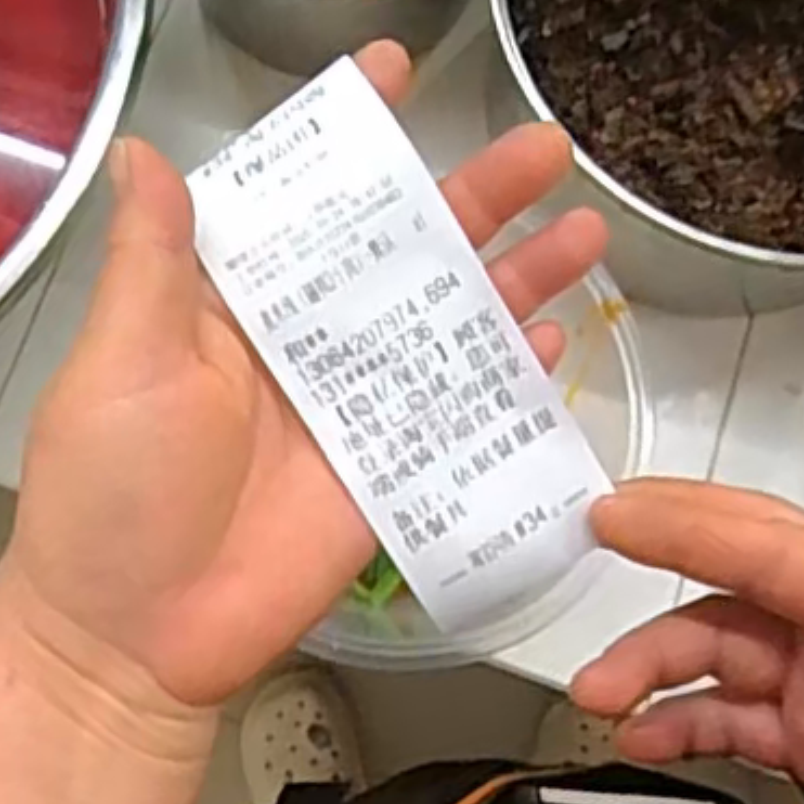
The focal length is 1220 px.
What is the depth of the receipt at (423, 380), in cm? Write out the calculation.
Edges: (256, 123), (550, 587)
Real size ≈ 13.2 cm
Apparent size = √((550 - 256)² + (587 - 123)²) = 549 px
Depth = focal length · real size / apparent size = 1220 · 13.2 / 549 = 29.3 cm
